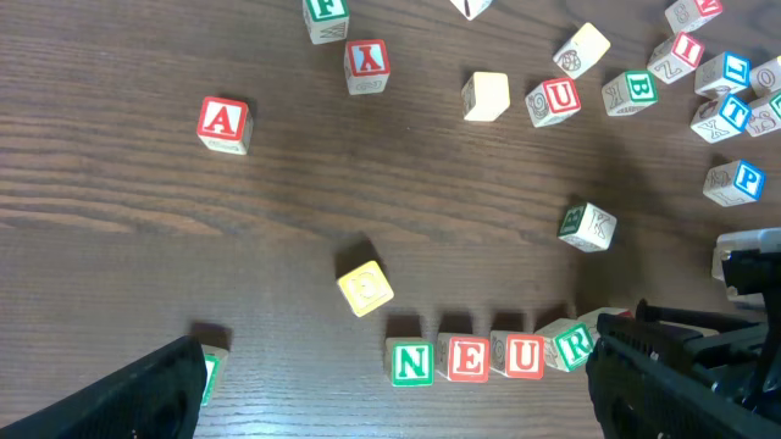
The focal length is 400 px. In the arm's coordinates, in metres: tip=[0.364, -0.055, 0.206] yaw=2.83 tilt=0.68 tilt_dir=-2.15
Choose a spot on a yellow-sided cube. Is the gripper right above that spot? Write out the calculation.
Yellow-sided cube: at (364, 285)
Spot straight below the gripper: (331, 317)
Gap right in the image ≈ 0.019 m
Gap up in the image ≈ 0.023 m
Image right, in the arm's axes = (cos(yaw), sin(yaw)) = (cos(2.83), sin(2.83)) = (-0.952, 0.307)
Image up, in the arm's axes = (-sin(yaw), cos(yaw)) = (-0.307, -0.952)
Move = gap right * image right + gap up * image up = 0.019 * (-0.952, 0.307) + 0.023 * (-0.307, -0.952) = (-0.025, -0.016) m
Target = tip + move = (0.364, -0.055) + (-0.025, -0.016) = (0.339, -0.071) m
Distance to move = sqrt((-0.025)^2 + (-0.016)^2) = 0.030 m
Lined up (within 0.02 m)? 0.030 >= 0.02, so no
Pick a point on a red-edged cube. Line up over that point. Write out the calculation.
Red-edged cube: at (461, 349)
Spot straight below the gripper: (331, 317)
Gap right in the image ≈ 0.091 m
Gap up in the image ≈ -0.021 m
Image right, in the arm's axes = (cos(yaw), sin(yaw)) = (cos(2.83), sin(2.83)) = (-0.952, 0.307)
Image up, in the arm's axes = (-sin(yaw), cos(yaw)) = (-0.307, -0.952)
Move = gap right * image right + gap up * image up = 0.091 * (-0.952, 0.307) + (-0.021) * (-0.307, -0.952) = (-0.080, 0.048) m
Target = tip + move = (0.364, -0.055) + (-0.080, 0.048) = (0.284, -0.007) m
Distance to move = sqrt((-0.080)^2 + 0.048^2) = 0.093 m
Already lined up (within 0.02 m)? 0.093 >= 0.02, so no
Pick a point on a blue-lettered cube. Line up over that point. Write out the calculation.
Blue-lettered cube: at (734, 187)
Spot straight below the gripper: (331, 317)
Gap right in the image ≈ 0.354 m
Gap up in the image ≈ 0.116 m
Image right, in the arm's axes = (cos(yaw), sin(yaw)) = (cos(2.83), sin(2.83)) = (-0.952, 0.307)
Image up, in the arm's axes = (-sin(yaw), cos(yaw)) = (-0.307, -0.952)
Move = gap right * image right + gap up * image up = 0.354 * (-0.952, 0.307) + 0.116 * (-0.307, -0.952) = (-0.373, -0.002) m
Target = tip + move = (0.364, -0.055) + (-0.373, -0.002) = (-0.009, -0.057) m
Distance to move = sqrt((-0.373)^2 + (-0.002)^2) = 0.373 m
Already lined up (within 0.02 m)? 0.373 >= 0.02, so no
